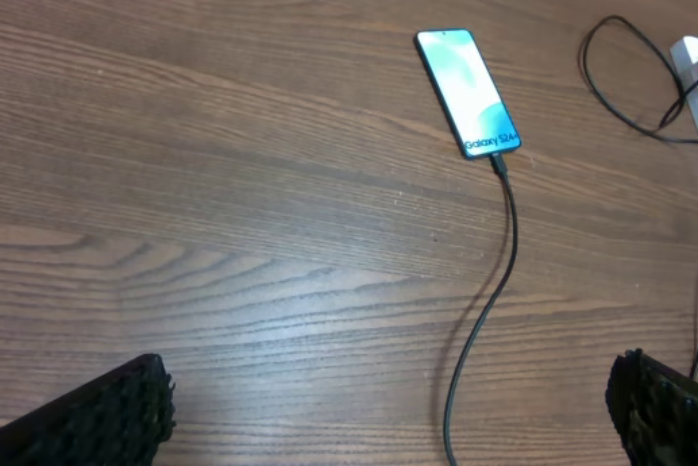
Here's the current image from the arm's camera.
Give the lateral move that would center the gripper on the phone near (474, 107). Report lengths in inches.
4.0 inches to the right.
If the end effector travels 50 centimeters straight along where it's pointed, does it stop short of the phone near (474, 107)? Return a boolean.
False
